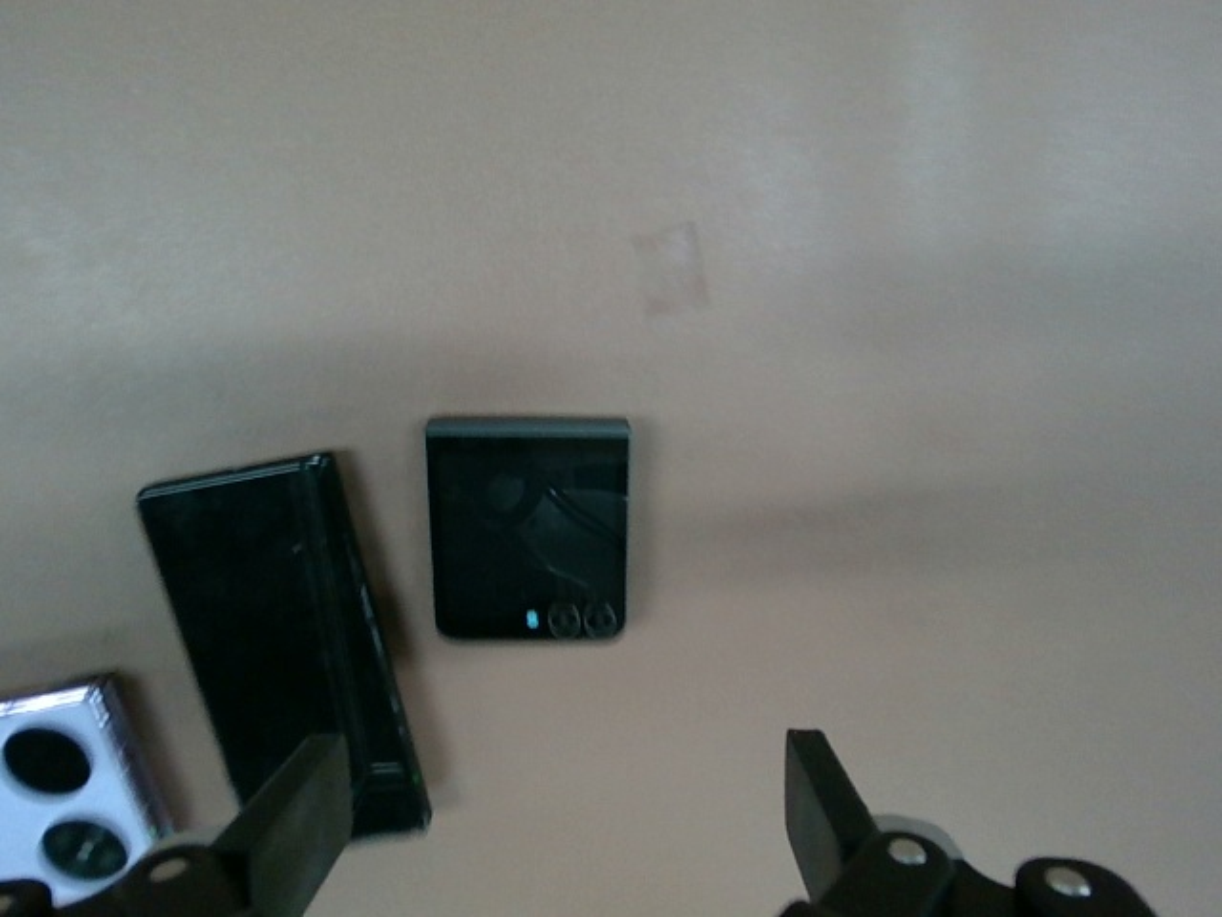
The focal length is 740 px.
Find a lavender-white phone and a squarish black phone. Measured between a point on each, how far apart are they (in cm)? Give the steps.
Lavender-white phone: pixel (67, 784), depth: about 28.1 cm
Squarish black phone: pixel (529, 530), depth: about 26.8 cm
Gap across the image: about 20.4 cm
Depth gap = 28.1 - 26.8 = 1.3 cm
Distance = sqrt(gap across the image^2 + depth gap^2) = sqrt(20.4^2 + 1.3^2) = 20.4 cm
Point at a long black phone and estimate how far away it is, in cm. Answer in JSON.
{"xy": [277, 640], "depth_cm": 27.4}
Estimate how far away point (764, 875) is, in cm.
32.1
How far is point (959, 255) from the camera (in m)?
0.26
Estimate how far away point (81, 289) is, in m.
0.25
